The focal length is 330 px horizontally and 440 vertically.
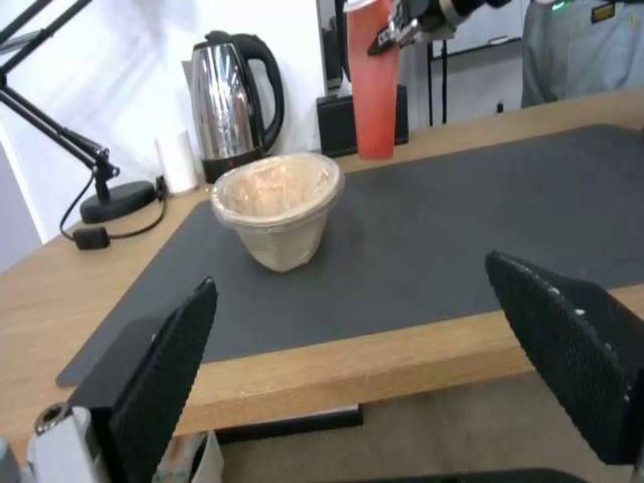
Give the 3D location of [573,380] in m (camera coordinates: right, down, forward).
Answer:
(0.065, 0.026, 0.083)

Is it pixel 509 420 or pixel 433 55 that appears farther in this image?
pixel 433 55

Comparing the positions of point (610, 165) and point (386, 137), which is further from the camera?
point (386, 137)

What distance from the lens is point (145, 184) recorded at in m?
0.71

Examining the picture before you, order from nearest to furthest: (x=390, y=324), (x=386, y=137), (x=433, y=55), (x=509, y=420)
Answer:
(x=390, y=324), (x=386, y=137), (x=509, y=420), (x=433, y=55)

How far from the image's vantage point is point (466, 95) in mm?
2745

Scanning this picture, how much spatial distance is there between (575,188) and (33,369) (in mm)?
592

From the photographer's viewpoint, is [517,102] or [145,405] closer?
[145,405]

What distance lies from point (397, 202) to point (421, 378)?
0.27m

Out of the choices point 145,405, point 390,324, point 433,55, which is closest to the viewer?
point 145,405

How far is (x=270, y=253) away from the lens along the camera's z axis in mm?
335

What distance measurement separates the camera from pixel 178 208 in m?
0.63

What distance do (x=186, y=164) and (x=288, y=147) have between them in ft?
0.87

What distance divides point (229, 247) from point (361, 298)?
218mm

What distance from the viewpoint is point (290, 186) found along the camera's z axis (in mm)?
451

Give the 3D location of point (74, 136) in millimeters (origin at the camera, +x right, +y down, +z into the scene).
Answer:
(-488, -164, 647)

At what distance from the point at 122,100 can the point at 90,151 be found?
0.21m

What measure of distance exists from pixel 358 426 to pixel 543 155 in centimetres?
94.7

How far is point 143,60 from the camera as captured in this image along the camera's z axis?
79.0 centimetres

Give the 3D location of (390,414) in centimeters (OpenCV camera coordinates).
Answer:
(26.1, 47.2, 122.9)

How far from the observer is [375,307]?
28.1 cm

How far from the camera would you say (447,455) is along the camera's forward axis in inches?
42.44

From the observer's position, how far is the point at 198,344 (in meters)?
0.10
